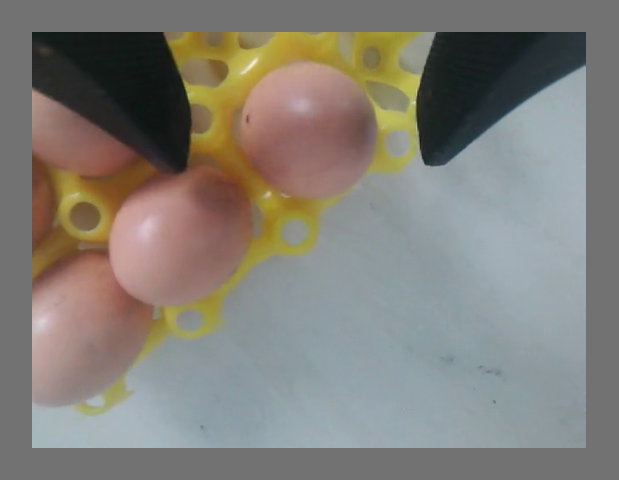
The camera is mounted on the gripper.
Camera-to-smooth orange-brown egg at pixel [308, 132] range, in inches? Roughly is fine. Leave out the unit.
5
